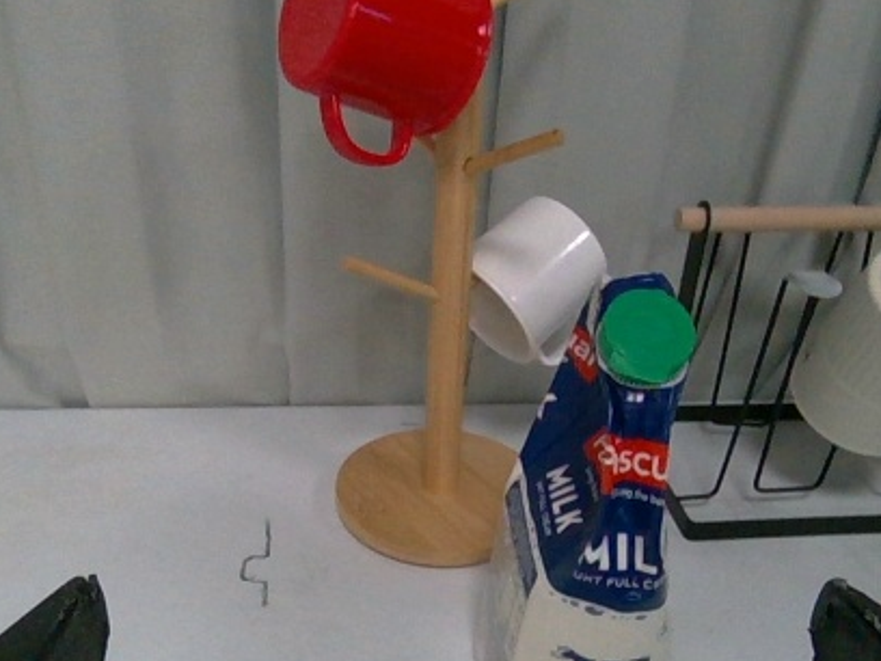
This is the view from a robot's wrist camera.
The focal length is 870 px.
Query: In a smallest-to-largest lineup, would putting the cup before the green cap near 646,325 be a mistake?
Result: yes
Query: Would a rightward swipe starting at the green cap near 646,325, as seen by the camera, head toward the cup?
Result: no
Query: If a line-scan sensor read this frame column by column starting from the right edge, which would it capture first, the green cap near 646,325 or the cup?
Result: the green cap
Query: If held right in front of the wrist camera, which would block less of the view, the green cap near 646,325 or the cup?
Result: the green cap
